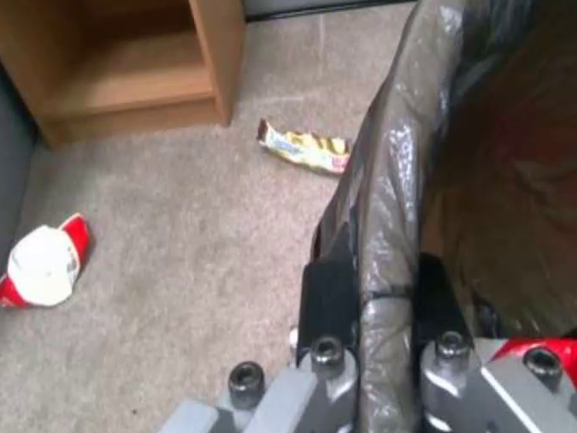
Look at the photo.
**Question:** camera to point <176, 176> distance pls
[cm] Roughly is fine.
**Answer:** Around 81 cm.

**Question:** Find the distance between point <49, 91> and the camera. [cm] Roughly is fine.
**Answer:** Close to 90 cm.

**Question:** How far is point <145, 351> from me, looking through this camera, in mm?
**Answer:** 630 mm or so.

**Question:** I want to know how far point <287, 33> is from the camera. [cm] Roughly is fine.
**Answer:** Looks like 100 cm.

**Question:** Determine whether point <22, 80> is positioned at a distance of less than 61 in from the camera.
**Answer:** Yep

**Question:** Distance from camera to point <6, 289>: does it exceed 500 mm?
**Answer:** Yep

